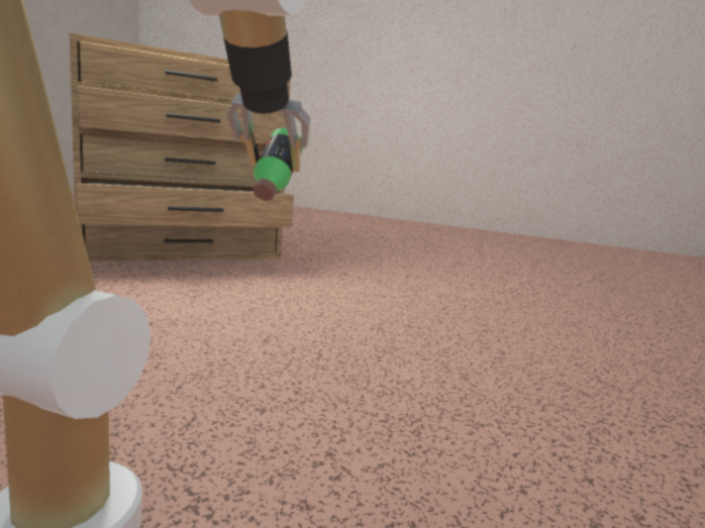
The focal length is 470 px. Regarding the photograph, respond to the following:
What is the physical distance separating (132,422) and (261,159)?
384 mm

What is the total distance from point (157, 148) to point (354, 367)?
0.93m

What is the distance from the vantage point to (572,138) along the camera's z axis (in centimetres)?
259.1

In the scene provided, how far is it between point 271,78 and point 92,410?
0.39 meters

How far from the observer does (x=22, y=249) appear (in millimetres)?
313

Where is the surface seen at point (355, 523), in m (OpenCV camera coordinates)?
(0.003, 0.252, 0.462)

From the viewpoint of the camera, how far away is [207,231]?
1.46 metres

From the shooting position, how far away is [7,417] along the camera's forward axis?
363 millimetres

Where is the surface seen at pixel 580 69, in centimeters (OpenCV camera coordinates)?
(123.6, -105.8, 251.8)

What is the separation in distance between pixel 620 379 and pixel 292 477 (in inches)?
25.17

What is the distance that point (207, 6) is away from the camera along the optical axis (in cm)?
48.7

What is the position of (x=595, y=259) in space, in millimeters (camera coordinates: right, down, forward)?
(1091, -18, 2102)

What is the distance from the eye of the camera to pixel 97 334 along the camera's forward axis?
0.35 meters

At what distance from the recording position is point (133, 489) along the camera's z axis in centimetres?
43.4

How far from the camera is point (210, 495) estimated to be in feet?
1.59

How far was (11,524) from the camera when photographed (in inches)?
15.17

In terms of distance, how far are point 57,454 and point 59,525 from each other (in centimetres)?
6.3
